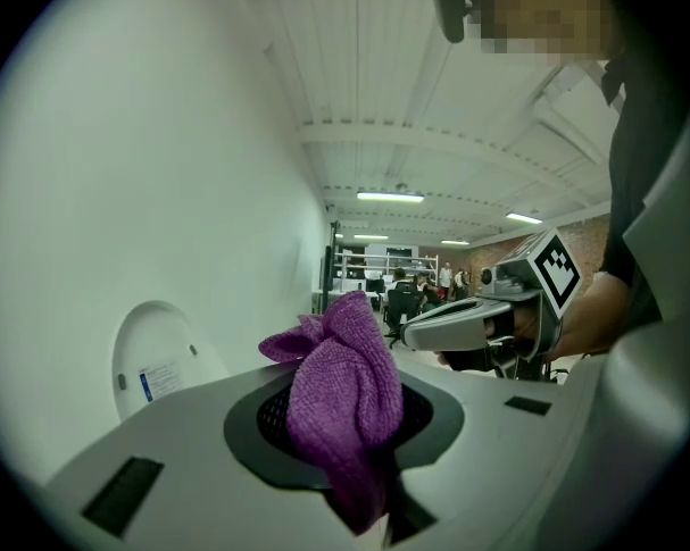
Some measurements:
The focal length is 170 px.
Looking through the camera, pixel (504,303) is about 12 cm away.
The depth of pixel (221,225) is 88 cm.
When pixel (492,336) and pixel (354,378) are compared by distance to the camera, the closer is pixel (354,378).
Looking through the camera, pixel (246,383) is about 7 cm away.
Measured in 3D, the distance from pixel (354,378) to pixel (221,225) is 116 cm.
